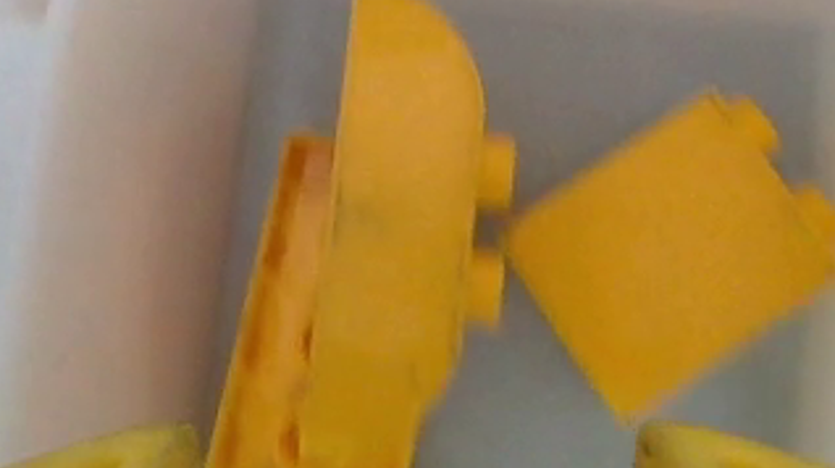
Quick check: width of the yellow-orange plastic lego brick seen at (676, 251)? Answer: ~38 mm
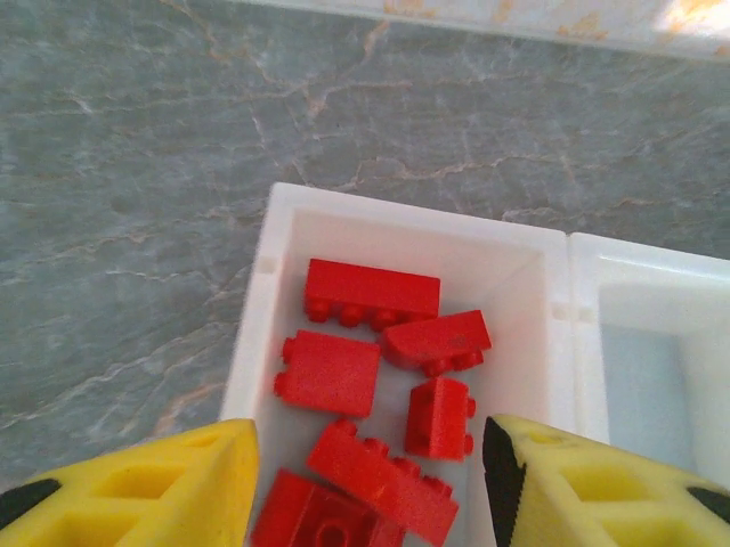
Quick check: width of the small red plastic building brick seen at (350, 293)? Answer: ~26 mm
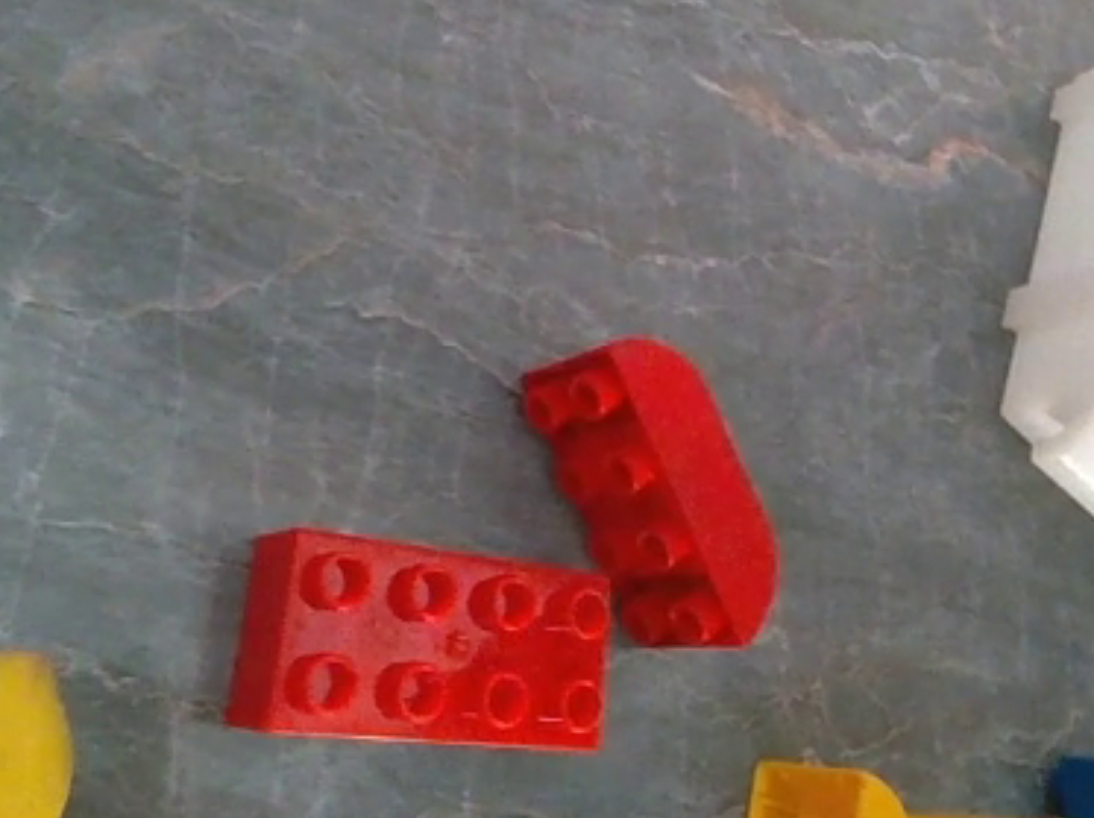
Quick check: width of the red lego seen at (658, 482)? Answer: ~34 mm
